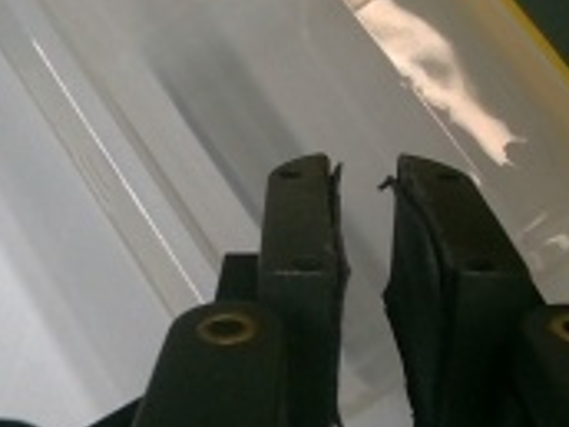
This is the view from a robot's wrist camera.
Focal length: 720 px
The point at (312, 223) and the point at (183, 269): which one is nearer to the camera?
The point at (312, 223)

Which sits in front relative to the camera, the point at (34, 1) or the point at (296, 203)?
The point at (296, 203)

